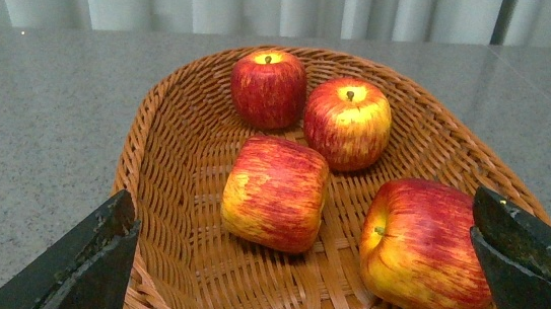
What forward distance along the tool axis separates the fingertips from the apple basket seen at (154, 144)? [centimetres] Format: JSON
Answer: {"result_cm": 16.6}
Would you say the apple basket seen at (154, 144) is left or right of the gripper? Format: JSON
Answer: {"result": "left"}
